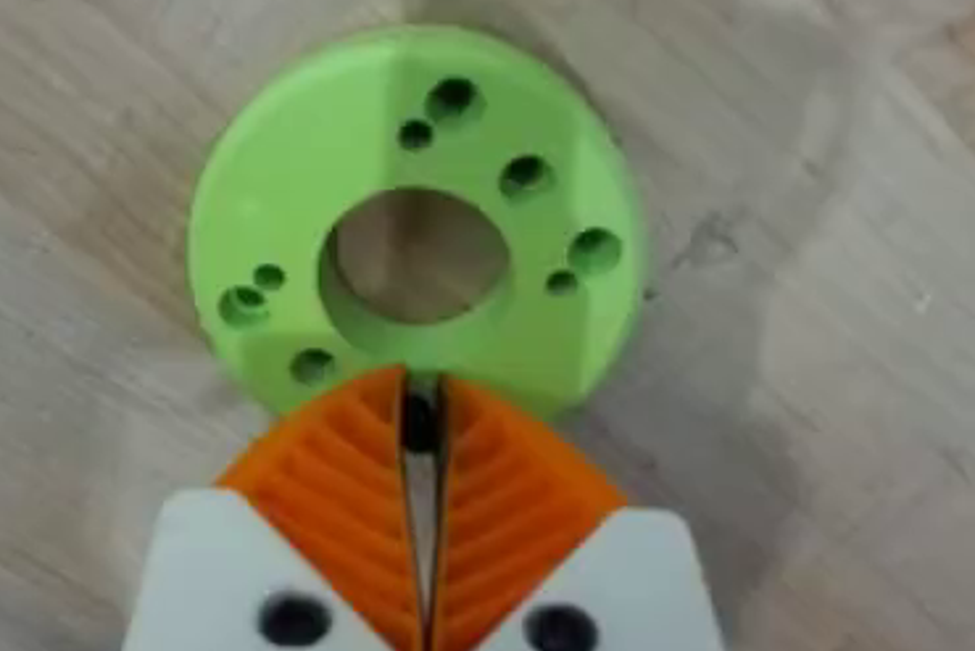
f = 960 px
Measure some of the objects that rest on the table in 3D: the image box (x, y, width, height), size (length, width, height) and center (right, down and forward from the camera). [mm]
1. green plastic ring: [190, 26, 456, 390], [81, 67, 39], [-11, -19, 182] mm

